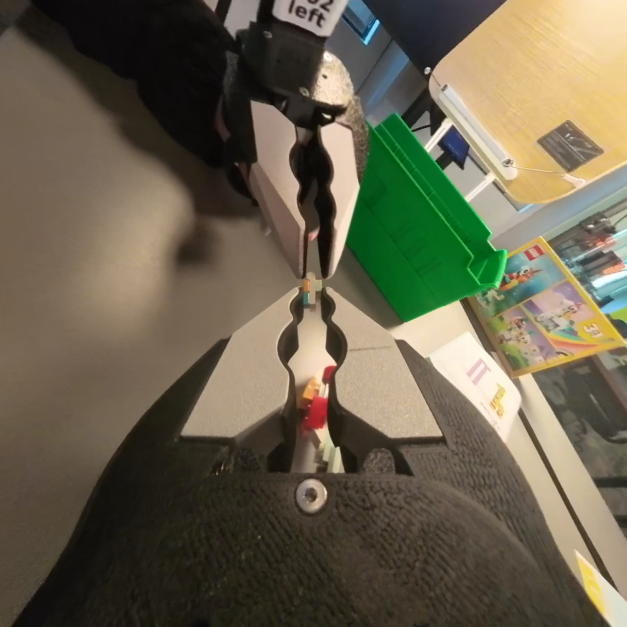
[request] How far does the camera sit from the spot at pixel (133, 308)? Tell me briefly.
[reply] The range from the camera to the spot at pixel (133, 308) is 14.7cm.
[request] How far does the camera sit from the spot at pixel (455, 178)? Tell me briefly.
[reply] The range from the camera to the spot at pixel (455, 178) is 346.2cm.
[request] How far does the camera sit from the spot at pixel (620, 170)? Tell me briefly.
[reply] The range from the camera to the spot at pixel (620, 170) is 358.7cm.
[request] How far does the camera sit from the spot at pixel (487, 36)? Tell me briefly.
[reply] The range from the camera to the spot at pixel (487, 36) is 43.9cm.
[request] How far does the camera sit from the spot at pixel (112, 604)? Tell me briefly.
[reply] The range from the camera to the spot at pixel (112, 604) is 3.8cm.
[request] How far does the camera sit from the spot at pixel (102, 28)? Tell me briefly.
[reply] The range from the camera to the spot at pixel (102, 28) is 21.5cm.
